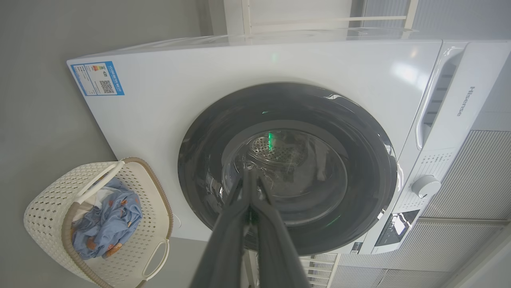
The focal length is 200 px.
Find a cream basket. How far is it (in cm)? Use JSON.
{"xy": [117, 271], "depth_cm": 43.6}
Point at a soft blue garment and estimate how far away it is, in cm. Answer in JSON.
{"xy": [103, 223], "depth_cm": 37.1}
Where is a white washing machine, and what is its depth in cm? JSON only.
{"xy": [341, 111], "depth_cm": 32.3}
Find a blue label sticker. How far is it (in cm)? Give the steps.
Position in the image: (98, 81)
Edges: (96, 62), (99, 95)
Size in the image = √((99 - 96)² + (95 - 62)²) = 33 px
Actual size ≈ 6.4 cm
Depth = focal length · actual size / size in the image = 200 · 6.4 / 33 = 38.8 cm
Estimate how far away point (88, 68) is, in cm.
36.1
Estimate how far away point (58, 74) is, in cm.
36.1
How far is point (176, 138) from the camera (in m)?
0.420
